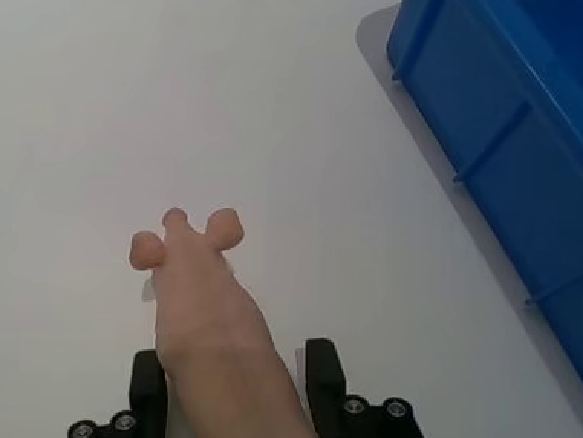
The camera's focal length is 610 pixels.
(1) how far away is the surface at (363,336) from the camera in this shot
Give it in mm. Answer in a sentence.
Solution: Measured from the camera, the surface at (363,336) is 195 millimeters away.
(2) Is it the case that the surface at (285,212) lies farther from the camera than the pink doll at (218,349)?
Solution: Yes
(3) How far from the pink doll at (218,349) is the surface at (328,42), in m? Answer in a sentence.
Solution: Measured point to point, the surface at (328,42) and the pink doll at (218,349) are 0.134 meters apart.
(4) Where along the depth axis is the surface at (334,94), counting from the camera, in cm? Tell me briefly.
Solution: The depth of the surface at (334,94) is 22.7 centimeters.
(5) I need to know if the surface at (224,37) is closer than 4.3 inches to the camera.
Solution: No
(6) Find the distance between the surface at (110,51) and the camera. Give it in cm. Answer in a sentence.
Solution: The camera sees the surface at (110,51) at a depth of 22.1 centimeters.
